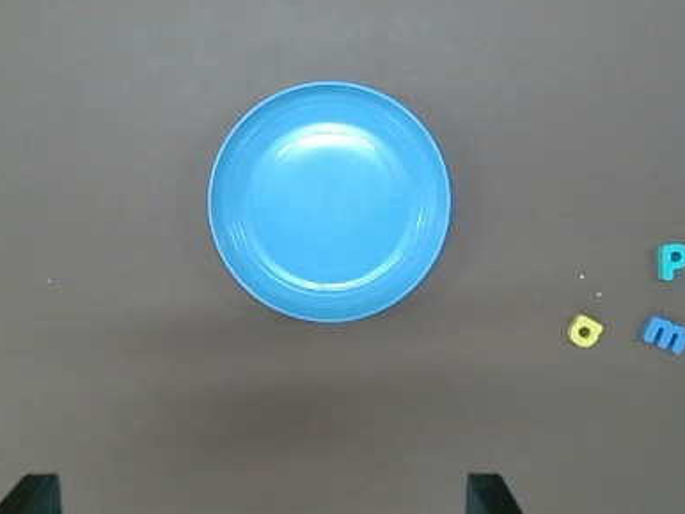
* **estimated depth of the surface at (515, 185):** 23.2 inches.
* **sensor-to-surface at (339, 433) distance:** 24.3 inches.
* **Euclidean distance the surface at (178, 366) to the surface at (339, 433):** 6.1 inches.
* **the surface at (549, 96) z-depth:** 22.8 inches.
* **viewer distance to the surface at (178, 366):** 23.7 inches.
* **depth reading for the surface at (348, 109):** 22.1 inches.
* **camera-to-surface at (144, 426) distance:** 23.9 inches.
